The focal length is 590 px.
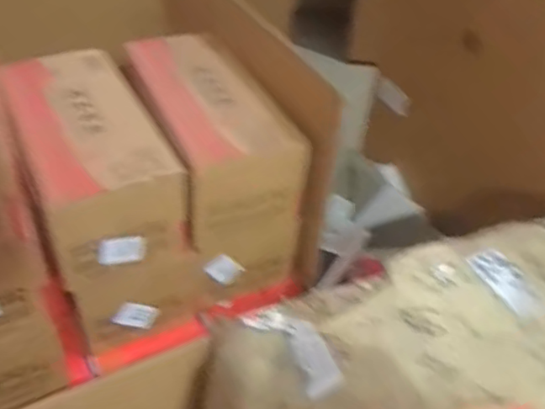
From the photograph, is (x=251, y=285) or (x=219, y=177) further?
(x=251, y=285)

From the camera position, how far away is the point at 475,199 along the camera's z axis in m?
1.15

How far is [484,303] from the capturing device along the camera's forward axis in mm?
686

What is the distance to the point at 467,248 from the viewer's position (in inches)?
29.66

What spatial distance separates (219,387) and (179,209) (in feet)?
0.63

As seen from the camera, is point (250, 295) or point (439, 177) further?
point (439, 177)

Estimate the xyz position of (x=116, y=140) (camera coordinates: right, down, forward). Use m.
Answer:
(-0.162, -0.067, 0.612)

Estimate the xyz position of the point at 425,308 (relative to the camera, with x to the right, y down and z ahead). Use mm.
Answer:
(176, 119, 670)

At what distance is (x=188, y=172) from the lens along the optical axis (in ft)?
1.89

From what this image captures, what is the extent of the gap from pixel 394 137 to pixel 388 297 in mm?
708

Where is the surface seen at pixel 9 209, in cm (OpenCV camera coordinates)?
(-20.9, 0.4, 47.3)

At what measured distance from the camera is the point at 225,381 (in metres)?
0.62

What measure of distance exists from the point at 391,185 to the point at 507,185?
271 mm

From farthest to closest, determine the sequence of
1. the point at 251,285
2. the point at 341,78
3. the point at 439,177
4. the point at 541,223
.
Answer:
the point at 341,78 → the point at 439,177 → the point at 541,223 → the point at 251,285

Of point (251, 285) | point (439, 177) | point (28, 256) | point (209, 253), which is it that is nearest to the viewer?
point (28, 256)

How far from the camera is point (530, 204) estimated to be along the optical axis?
1.02 meters

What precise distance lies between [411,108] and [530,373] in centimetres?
77.2

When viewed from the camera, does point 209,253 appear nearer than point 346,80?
Yes

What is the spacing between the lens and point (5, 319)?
0.54 meters

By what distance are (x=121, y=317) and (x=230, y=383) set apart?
14.0cm

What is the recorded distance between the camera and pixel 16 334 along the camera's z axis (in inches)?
22.06

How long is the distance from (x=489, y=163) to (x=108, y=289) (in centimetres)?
76.0

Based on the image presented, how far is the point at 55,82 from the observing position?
0.68m
